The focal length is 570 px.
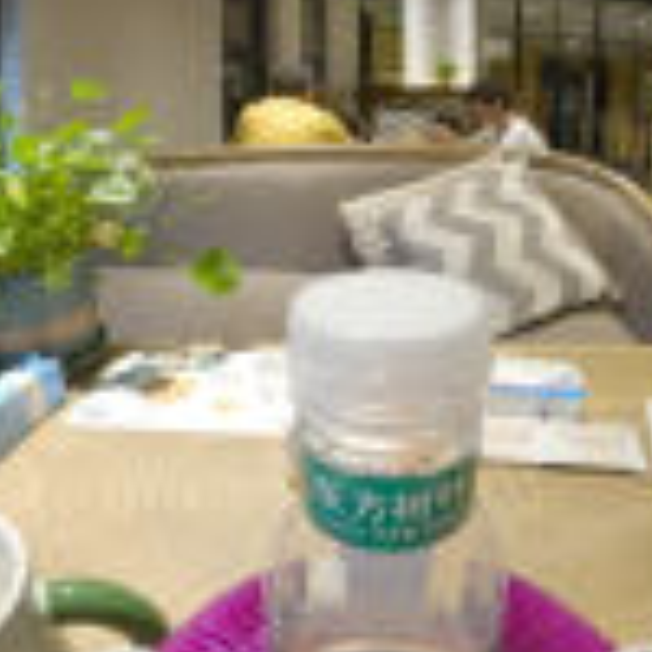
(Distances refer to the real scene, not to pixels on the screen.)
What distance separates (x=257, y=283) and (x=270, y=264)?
0.109 metres

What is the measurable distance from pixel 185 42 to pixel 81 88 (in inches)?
104.86

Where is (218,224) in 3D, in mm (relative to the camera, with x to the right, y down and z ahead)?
(-285, -265, 1466)

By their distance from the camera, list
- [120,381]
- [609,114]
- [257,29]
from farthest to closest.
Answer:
[609,114] → [257,29] → [120,381]

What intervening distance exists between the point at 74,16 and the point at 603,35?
5374 mm

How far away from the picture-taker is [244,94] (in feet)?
12.815

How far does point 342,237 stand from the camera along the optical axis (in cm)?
141.9

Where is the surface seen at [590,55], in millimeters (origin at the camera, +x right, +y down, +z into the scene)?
(2712, -2925, 5088)

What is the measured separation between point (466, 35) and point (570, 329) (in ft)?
14.213

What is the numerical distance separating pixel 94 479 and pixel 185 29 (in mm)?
3026

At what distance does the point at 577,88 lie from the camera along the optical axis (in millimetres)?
5234

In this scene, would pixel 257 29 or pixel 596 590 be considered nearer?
pixel 596 590

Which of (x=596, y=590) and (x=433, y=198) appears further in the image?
(x=433, y=198)

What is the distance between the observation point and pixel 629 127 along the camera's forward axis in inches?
205.17

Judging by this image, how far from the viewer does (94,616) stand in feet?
0.561

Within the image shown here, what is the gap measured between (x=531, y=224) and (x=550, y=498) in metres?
0.943

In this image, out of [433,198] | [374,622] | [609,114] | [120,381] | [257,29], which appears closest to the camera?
[374,622]

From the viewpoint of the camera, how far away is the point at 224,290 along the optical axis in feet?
1.755

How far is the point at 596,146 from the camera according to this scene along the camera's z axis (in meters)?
5.379

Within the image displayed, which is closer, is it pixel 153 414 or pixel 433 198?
pixel 153 414

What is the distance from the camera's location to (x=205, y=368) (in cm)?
52.9

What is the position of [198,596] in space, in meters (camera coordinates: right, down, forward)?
(-0.070, 0.141, 0.272)

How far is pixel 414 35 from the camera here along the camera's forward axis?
4.568 m
